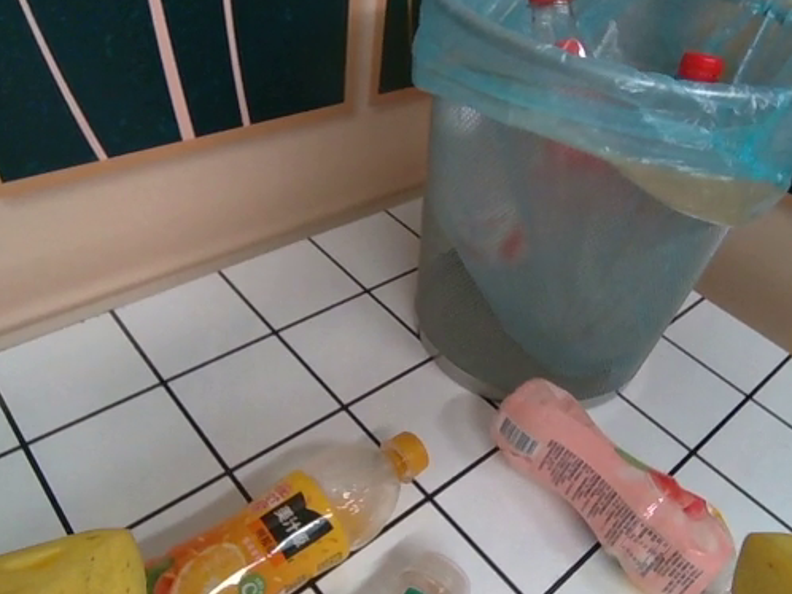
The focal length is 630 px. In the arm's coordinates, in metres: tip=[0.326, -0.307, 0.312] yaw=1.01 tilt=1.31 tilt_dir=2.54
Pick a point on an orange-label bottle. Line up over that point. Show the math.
Orange-label bottle: at (215, 580)
Spot straight below the gripper: below the image
Error right in the image ≈ -0.080 m
Error up in the image ≈ 0.110 m
Image right, in the arm's axes = (cos(yaw), sin(yaw)) = (cos(1.01), sin(1.01)) = (0.532, 0.847)
Image up, in the arm's axes = (-sin(yaw), cos(yaw)) = (-0.847, 0.532)
Move = error right × image right + error up × image up = -0.080 × (0.532, 0.847) + 0.110 × (-0.847, 0.532) = (-0.136, -0.009) m
Goal = tip + move = (0.326, -0.307) + (-0.136, -0.009) = (0.190, -0.316) m
Length of the move = √((-0.136)² + (-0.009)²) = 0.136 m
Lined up before the move (within 0.02 m)? 0.136 ≥ 0.02, so no
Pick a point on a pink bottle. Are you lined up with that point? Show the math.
Pink bottle: at (671, 540)
Spot straight below the gripper: below the image
Error right in the image ≈ 0.179 m
Error up in the image ≈ 0.154 m
Image right, in the arm's axes = (cos(yaw), sin(yaw)) = (cos(1.01), sin(1.01)) = (0.532, 0.847)
Image up, in the arm's axes = (-sin(yaw), cos(yaw)) = (-0.847, 0.532)
Move = error right × image right + error up × image up = 0.179 × (0.532, 0.847) + 0.154 × (-0.847, 0.532) = (-0.035, 0.234) m
Goal = tip + move = (0.326, -0.307) + (-0.035, 0.234) = (0.291, -0.073) m
Length of the move = √((-0.035)² + 0.234²) = 0.237 m
Lined up (within 0.02 m)? 0.237 ≥ 0.02, so no
